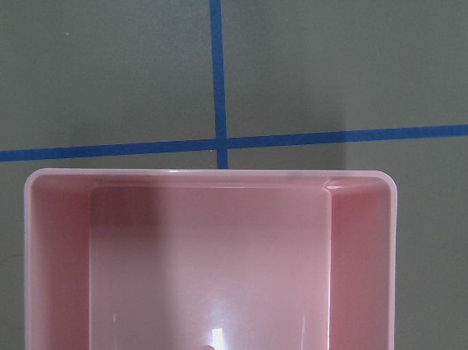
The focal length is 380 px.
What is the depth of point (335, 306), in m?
0.338
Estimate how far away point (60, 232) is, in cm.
29.4
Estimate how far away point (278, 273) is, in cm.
34.5
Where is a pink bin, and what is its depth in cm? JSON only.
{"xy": [175, 282], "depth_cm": 34.8}
